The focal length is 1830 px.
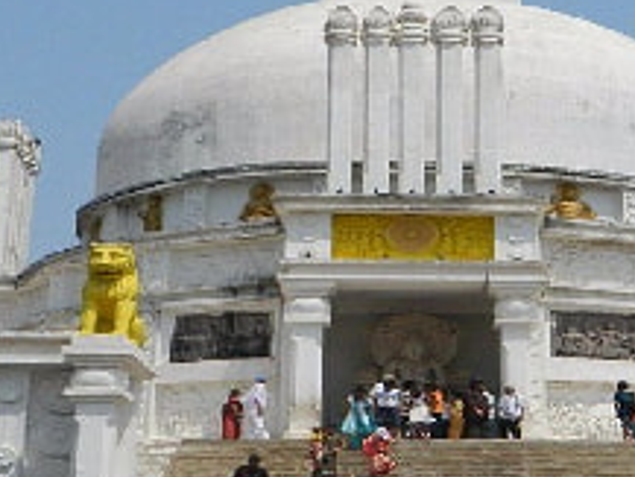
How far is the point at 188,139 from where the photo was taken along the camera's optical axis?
42.6 metres

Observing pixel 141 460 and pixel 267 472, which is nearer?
pixel 267 472

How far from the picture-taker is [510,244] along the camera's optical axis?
33.6 meters

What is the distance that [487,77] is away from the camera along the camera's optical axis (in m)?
37.5

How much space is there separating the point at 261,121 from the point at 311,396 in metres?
11.0

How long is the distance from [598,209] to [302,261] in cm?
1023

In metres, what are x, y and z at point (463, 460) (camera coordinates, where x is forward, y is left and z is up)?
(26.68, -2.12, -3.21)

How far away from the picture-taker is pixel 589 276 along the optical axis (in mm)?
36498

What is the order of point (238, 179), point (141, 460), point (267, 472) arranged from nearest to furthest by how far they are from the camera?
point (267, 472), point (141, 460), point (238, 179)

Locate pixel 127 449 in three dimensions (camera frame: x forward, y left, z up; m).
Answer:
(24.58, 2.51, -2.78)

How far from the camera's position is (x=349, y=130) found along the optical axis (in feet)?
120

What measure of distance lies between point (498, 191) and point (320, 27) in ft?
34.1

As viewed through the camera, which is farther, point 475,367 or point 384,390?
point 475,367

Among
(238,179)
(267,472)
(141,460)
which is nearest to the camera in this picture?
(267,472)

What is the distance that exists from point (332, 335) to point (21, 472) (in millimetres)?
11879

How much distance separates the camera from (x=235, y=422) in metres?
31.6

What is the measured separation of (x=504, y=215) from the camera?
33618mm

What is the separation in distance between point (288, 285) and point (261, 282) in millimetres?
2249

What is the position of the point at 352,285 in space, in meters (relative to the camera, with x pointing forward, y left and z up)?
(33.34, -0.64, -0.84)

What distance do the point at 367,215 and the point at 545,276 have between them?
11.4 feet

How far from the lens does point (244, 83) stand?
141 ft

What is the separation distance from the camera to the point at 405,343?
35.2 meters
